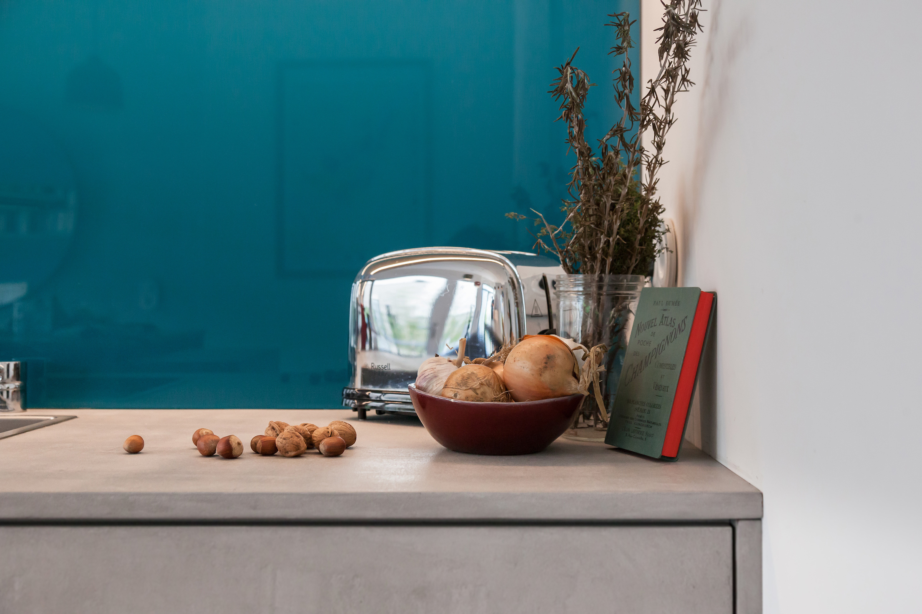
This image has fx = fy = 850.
Q1. distance camera the dark red bowl
[millimetres] Answer in a sentence.
A1. It's about 826 mm away.

Q2. Does the camera see the green book from a shorter distance than the chrome toaster?
A2. Yes

Q3. For this image, determine the depth of the onion @ (541,369). [millimetres] Answer in a sentence.
A3. I'd estimate 828 mm.

Q4. Which is more close to camera, pixel (767,517) or the clear glass vase? Answer in a sentence.
A4. Pretty sure it's pixel (767,517).

Q5. How far from the camera would you say pixel (317,374) is? [millimetres] Tell me briefly.
A5. Around 1241 mm.

